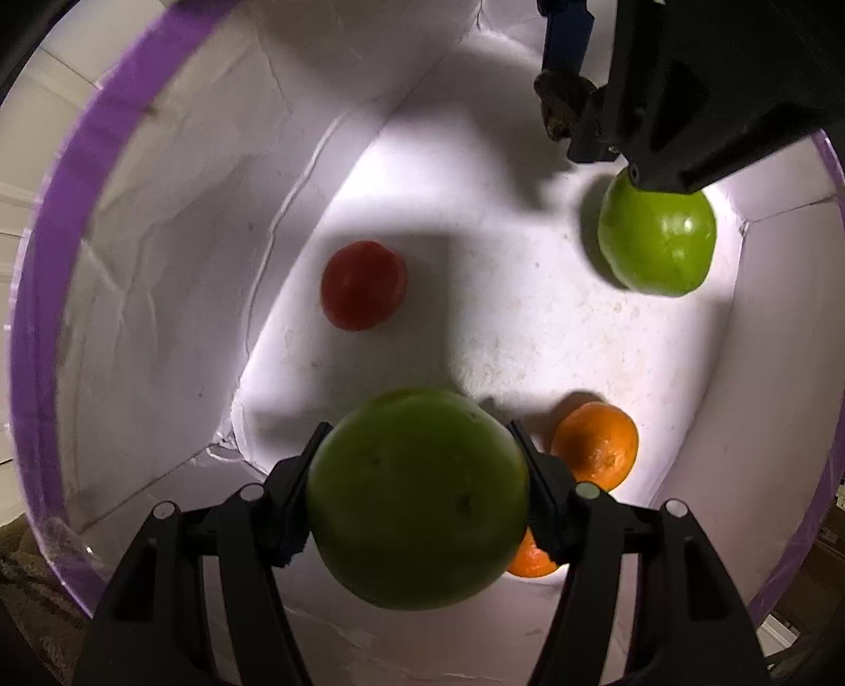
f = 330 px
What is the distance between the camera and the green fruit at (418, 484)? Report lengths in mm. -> around 66 millimeters
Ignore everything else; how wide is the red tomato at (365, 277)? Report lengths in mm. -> around 32 millimeters
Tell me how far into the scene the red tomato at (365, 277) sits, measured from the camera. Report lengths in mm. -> around 112 millimeters
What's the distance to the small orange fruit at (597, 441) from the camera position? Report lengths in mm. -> around 115 millimeters
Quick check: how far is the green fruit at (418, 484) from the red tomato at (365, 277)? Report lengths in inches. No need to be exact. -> around 3 inches
